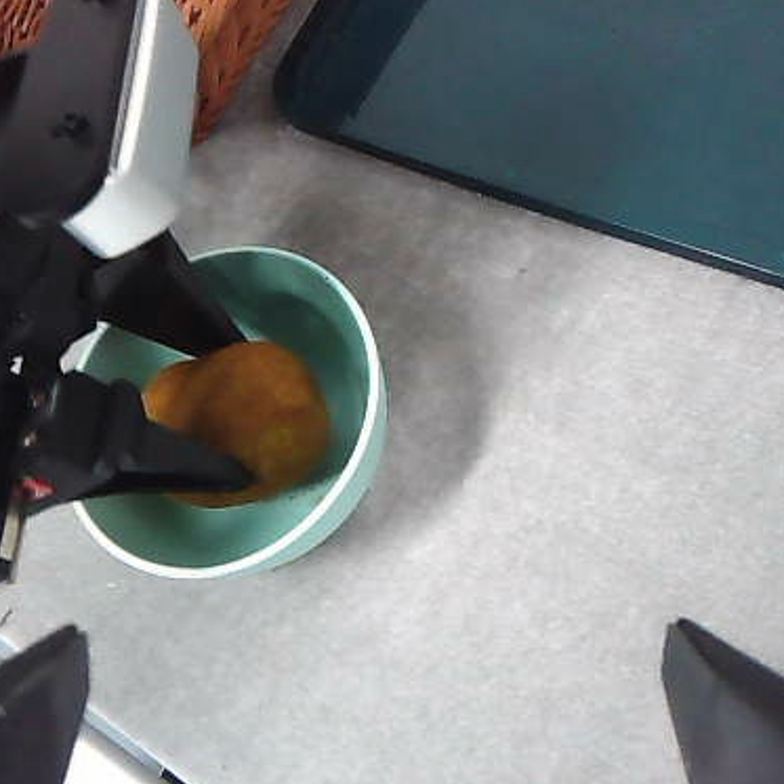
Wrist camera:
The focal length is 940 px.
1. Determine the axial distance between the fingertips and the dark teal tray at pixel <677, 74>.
about 11.2 inches
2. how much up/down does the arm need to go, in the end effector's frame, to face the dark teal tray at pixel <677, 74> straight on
2.6 inches up
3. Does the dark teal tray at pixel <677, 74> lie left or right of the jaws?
right
